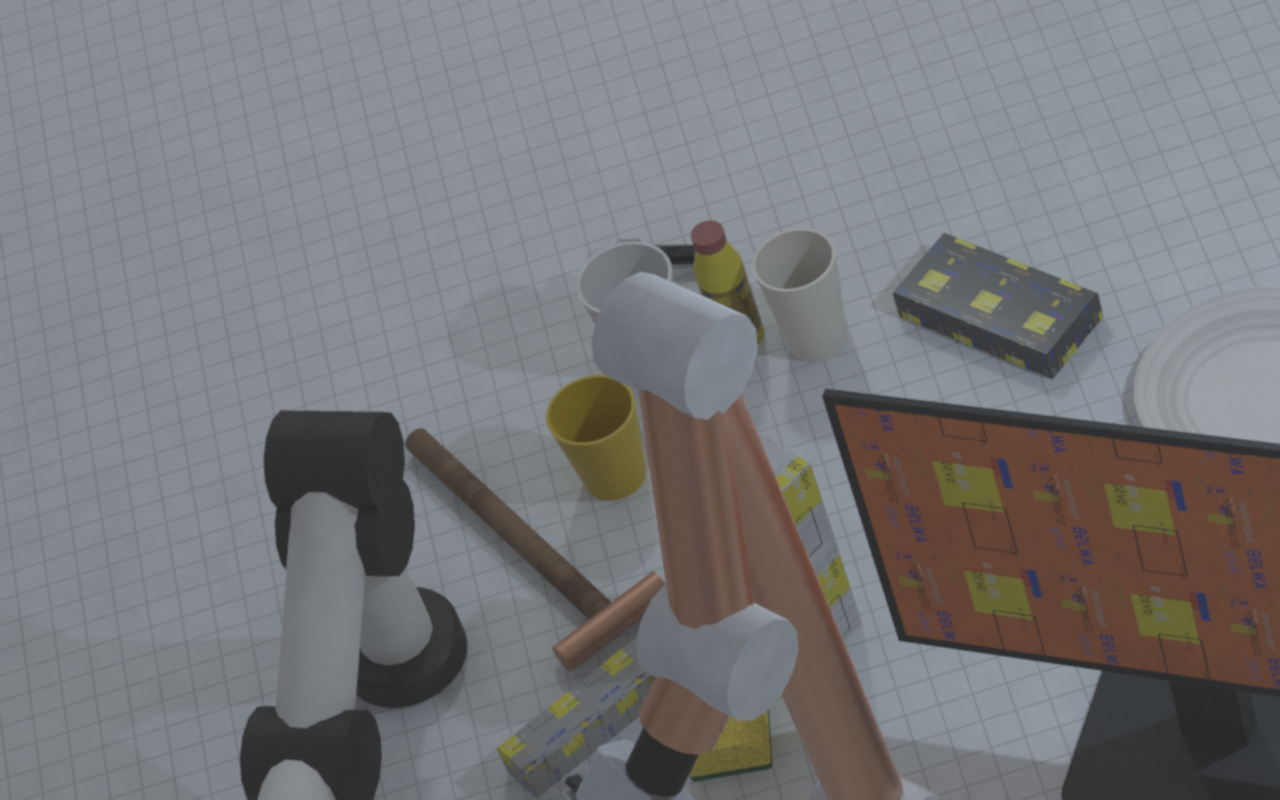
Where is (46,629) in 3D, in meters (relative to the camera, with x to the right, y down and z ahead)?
(-0.535, 0.207, 3.619)

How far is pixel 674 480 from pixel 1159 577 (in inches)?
22.58

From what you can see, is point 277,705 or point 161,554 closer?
point 277,705

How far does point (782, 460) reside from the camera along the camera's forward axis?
3251 millimetres

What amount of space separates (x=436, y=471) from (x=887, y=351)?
16.48 inches

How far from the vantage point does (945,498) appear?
3.08 metres

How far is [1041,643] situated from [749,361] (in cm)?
63.9

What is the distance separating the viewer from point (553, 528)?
3.55 metres

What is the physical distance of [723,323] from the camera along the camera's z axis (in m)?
2.60

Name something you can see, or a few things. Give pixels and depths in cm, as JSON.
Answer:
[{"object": "box", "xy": [998, 305], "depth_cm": 355.5}, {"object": "bottle", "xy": [723, 273], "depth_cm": 356.3}]

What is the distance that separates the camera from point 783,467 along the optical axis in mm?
3246

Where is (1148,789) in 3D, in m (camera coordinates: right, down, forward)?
(0.407, 0.311, 3.210)

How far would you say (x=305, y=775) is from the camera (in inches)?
129.10

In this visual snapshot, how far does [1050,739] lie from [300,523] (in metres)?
0.64

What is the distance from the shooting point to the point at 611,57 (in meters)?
3.93

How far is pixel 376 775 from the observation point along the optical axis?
334.5cm

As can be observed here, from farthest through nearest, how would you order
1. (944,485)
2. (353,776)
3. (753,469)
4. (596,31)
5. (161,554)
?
(596,31), (161,554), (353,776), (944,485), (753,469)

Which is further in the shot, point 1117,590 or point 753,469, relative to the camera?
point 1117,590
